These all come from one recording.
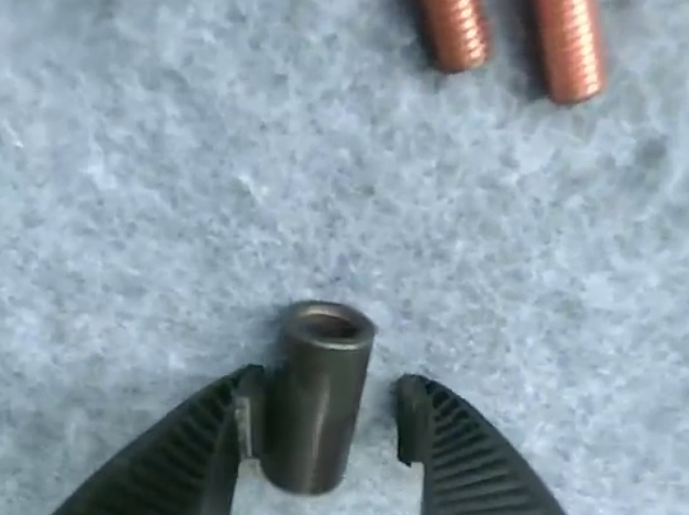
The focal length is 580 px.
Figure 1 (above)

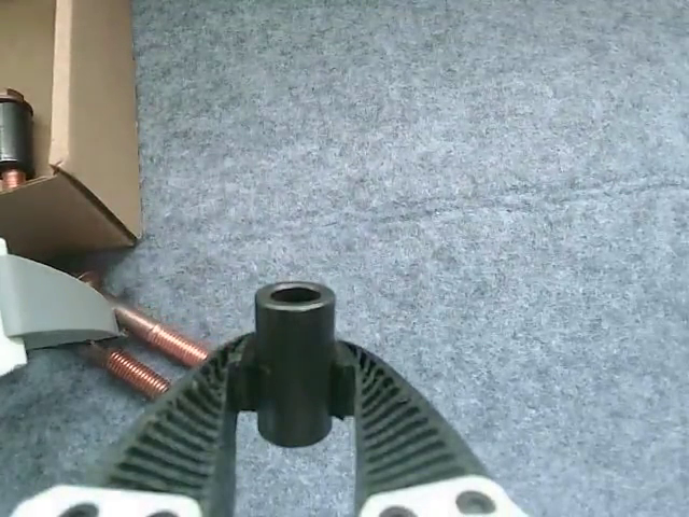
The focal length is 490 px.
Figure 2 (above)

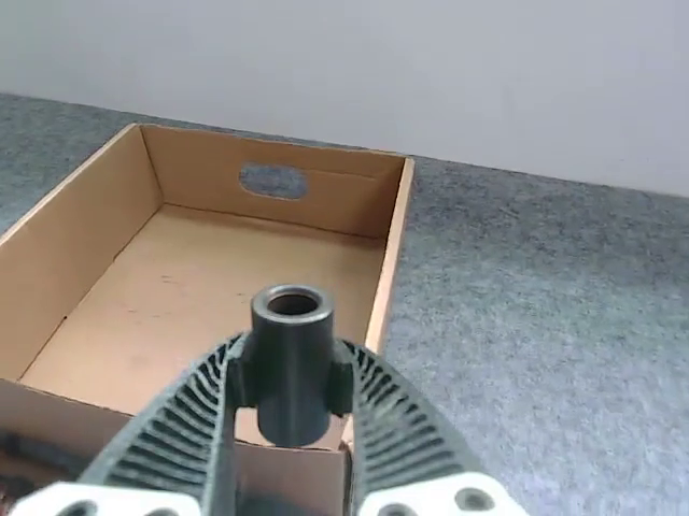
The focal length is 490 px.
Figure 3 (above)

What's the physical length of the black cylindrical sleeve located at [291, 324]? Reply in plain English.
The true length of the black cylindrical sleeve located at [291, 324], not its pixel size, is 38 millimeters.
